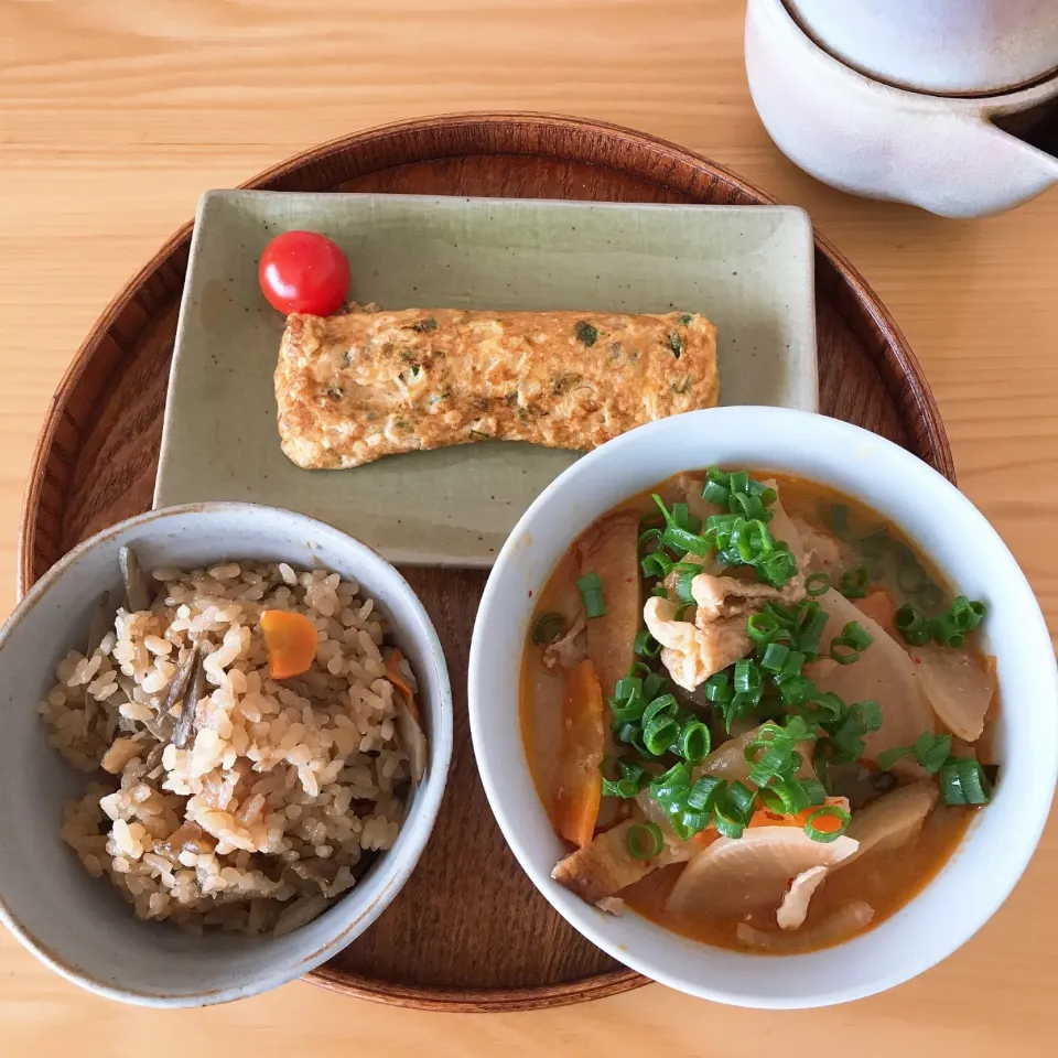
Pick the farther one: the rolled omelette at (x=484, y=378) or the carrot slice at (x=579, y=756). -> rolled omelette
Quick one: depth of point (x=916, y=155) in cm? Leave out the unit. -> 38.2
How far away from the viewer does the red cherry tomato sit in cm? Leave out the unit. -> 40.1
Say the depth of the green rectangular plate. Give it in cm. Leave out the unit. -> 42.2
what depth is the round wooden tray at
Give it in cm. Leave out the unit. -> 40.0
